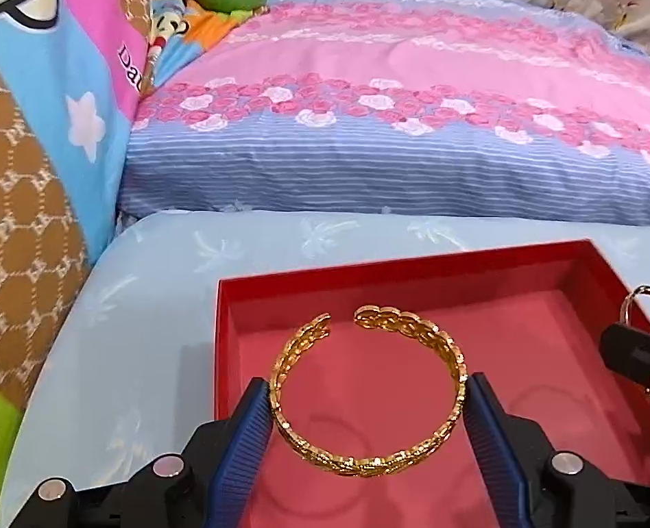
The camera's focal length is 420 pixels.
Operator: Between the surface at 383,28 and the surface at 644,413, what's the distance? Measure in millimetres.
Robot: I get 691 mm.
Operator: Find the distance between the surface at 327,253 and the surface at 426,327. Measure in millimetres.
Robot: roughly 180 mm
Operator: How far would I have to move to get from the surface at 364,170 to the surface at 592,261 in a straight line? Measure in millimetres.
Robot: About 207 mm, straight-line.
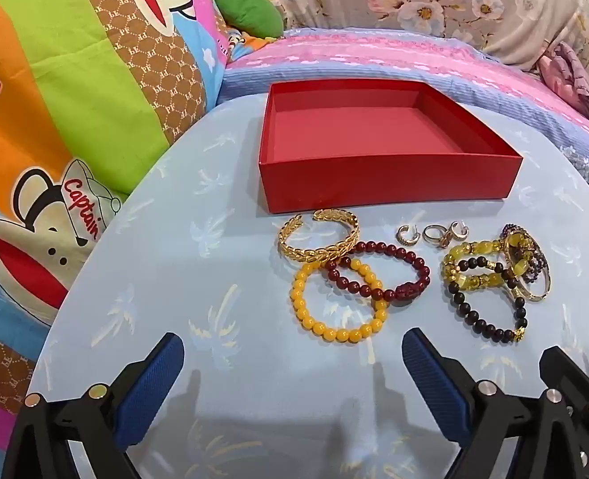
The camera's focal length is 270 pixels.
Operator: Between the surface at 151,189 and the surface at 121,347, what's the distance? Measure in millimetres.
Robot: I get 186 mm.
Operator: Find the distance between the surface at 173,299 and the surface at 401,146. Measure in millimetres.
Robot: roughly 283 mm
Operator: How far would I have to move to get from the surface at 434,252 to the surface at 383,311 in a straight line? Measure in millimetres.
Robot: About 70 mm, straight-line.
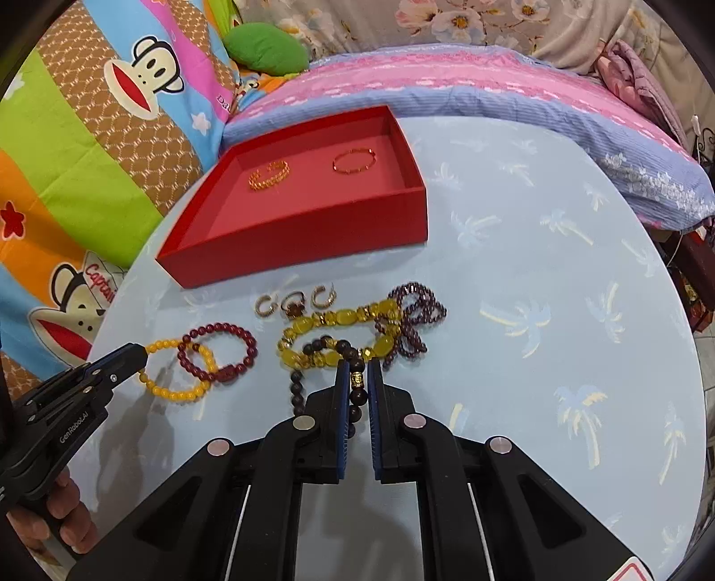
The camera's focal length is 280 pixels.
Operator: Between the surface at 417,448 and the surface at 447,196, what's the distance? Measure in millimetres.
Robot: I get 231 mm.
Operator: Find the distance between the surface at 180,284 and the surface at 431,452. Measure in millimetres.
Robot: roughly 269 mm
Operator: How far would I have to move to get from the surface at 183,294 to the surface at 461,370 in a straight line? Measure in millimetres.
Robot: About 262 mm, straight-line.
